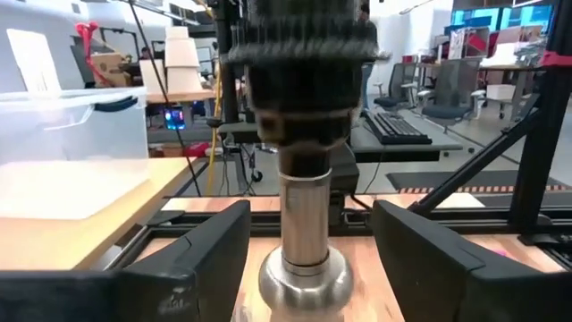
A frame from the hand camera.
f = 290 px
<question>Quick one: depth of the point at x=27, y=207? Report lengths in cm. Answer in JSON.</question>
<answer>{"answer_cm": 58.1}</answer>
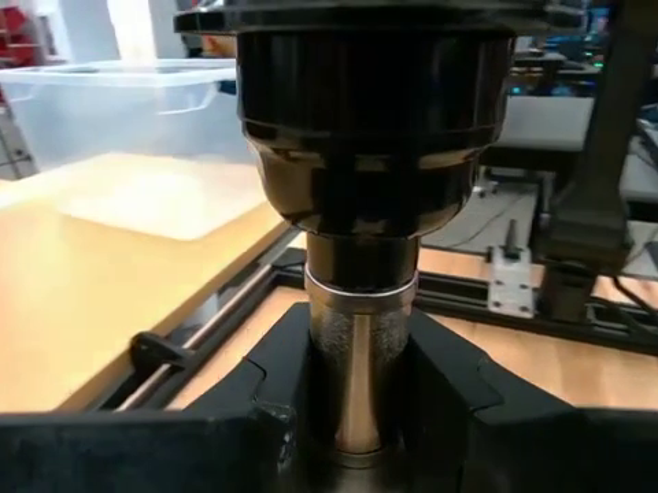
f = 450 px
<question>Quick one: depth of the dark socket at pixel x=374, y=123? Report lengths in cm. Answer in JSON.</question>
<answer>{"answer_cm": 6.3}</answer>
